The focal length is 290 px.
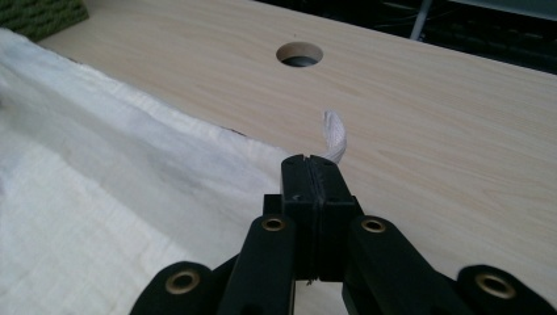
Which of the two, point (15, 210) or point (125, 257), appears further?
point (15, 210)

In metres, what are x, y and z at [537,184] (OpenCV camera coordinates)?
(0.179, 0.019, 0.195)

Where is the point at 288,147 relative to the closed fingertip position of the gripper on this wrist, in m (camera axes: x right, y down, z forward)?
(-0.001, -0.014, 0.112)

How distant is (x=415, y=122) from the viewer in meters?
0.235

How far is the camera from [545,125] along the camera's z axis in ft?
0.750

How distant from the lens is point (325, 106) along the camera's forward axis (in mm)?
251

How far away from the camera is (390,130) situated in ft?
0.757

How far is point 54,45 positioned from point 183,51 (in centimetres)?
16.2

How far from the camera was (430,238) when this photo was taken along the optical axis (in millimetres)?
174

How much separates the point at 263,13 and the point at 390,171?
26.8 centimetres

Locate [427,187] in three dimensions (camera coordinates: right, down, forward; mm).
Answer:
(104, 21, 197)

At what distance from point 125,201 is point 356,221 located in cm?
17.9

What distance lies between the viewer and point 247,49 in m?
0.313

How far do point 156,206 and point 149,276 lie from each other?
0.046 m

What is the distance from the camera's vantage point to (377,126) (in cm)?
23.4

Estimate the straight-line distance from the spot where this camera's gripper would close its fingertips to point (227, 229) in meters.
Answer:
0.090

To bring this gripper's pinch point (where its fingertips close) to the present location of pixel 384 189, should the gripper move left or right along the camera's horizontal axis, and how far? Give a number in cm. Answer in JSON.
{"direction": "right", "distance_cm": 6.5}

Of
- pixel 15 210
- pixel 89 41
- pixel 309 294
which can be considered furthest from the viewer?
pixel 89 41

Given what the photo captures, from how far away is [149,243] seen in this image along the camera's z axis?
7.09 inches

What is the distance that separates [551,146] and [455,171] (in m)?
0.083

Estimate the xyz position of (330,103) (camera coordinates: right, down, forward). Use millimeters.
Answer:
(47, -48, 254)

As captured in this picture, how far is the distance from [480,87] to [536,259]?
16.0cm

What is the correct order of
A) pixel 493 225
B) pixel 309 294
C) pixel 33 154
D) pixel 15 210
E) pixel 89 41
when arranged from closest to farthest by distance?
1. pixel 309 294
2. pixel 493 225
3. pixel 15 210
4. pixel 33 154
5. pixel 89 41

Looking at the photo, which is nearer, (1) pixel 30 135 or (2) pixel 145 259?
(2) pixel 145 259

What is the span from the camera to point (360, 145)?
0.223m

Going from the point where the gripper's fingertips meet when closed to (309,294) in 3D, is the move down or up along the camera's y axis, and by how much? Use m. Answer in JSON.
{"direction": "down", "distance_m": 0.069}

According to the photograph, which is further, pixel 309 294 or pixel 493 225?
pixel 493 225
